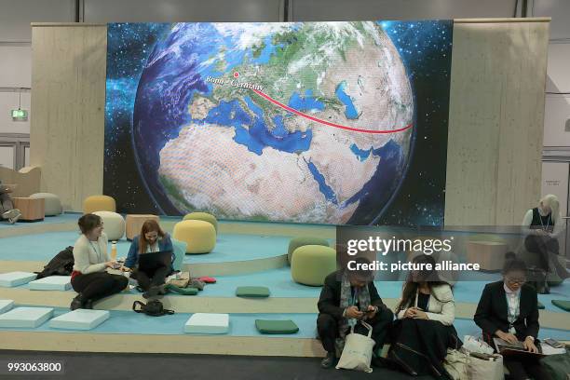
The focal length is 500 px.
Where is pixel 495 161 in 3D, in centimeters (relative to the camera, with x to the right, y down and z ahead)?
(439, -59, 1042)

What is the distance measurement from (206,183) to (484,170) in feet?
19.5

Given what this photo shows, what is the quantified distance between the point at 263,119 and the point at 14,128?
6.79m

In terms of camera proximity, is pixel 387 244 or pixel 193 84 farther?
pixel 193 84

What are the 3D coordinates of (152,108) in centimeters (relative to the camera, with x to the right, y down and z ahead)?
(-297, -182, 1115)

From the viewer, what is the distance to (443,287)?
438cm

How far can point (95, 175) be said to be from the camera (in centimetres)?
1157

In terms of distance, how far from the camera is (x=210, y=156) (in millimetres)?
10969

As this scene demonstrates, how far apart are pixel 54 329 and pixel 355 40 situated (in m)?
8.16

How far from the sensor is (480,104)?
10.4 m

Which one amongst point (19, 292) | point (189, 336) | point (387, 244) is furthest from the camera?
point (19, 292)

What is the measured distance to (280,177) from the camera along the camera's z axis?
10750 millimetres

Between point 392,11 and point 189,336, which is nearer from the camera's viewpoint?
point 189,336

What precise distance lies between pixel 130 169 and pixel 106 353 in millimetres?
7174

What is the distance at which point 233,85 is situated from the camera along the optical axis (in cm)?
1086

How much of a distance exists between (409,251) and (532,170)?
300 inches

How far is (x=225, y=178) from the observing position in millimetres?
10938

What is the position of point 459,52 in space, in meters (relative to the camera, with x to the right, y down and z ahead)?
(3.64, -2.86, 10.40)

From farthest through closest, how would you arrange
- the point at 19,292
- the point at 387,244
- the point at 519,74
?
the point at 519,74 > the point at 19,292 > the point at 387,244

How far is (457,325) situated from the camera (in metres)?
5.60

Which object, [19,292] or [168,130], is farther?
[168,130]

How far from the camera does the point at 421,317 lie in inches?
171

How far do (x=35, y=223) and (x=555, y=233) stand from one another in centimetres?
883
